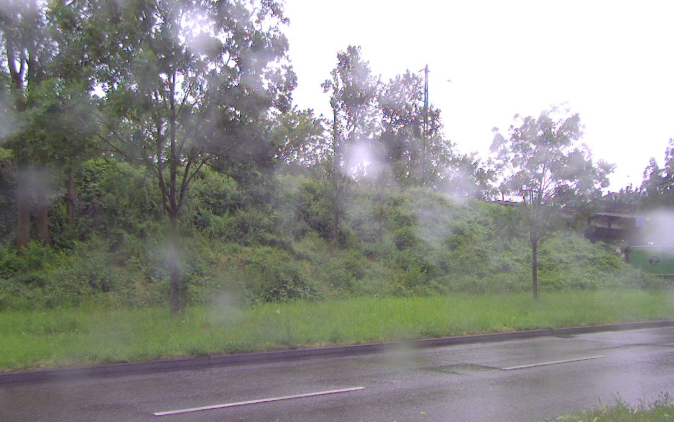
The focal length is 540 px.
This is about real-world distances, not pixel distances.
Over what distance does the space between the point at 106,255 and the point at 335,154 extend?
10773 millimetres

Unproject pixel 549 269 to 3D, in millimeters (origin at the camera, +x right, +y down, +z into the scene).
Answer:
(10922, 2957, 28640)

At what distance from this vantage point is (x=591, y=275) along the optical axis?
30.2m

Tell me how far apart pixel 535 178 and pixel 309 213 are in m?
9.58

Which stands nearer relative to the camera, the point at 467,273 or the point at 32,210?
the point at 32,210

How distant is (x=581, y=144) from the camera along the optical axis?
21225mm

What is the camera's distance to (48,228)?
17280mm

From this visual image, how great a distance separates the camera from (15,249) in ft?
53.4

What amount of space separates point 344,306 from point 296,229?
29.4ft

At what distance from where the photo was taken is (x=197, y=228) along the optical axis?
2043 cm

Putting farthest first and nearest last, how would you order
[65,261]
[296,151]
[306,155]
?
[306,155], [296,151], [65,261]

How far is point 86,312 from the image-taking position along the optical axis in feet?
38.9

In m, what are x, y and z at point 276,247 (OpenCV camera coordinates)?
(-2.45, 1.41, 21.48)

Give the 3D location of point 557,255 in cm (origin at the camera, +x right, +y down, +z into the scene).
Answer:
(1273, 253, 3230)

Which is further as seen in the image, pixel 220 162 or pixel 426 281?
pixel 426 281

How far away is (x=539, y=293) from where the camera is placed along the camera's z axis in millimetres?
22262

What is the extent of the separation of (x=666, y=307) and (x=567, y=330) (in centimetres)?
731

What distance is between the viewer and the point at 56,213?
1787 centimetres

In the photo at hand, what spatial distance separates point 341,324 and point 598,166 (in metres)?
13.6

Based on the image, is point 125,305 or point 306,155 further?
point 306,155

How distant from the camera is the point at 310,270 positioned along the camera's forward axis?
1933 centimetres

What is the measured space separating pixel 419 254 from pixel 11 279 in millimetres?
15890

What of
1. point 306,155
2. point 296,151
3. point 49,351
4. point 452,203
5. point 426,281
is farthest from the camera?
point 306,155
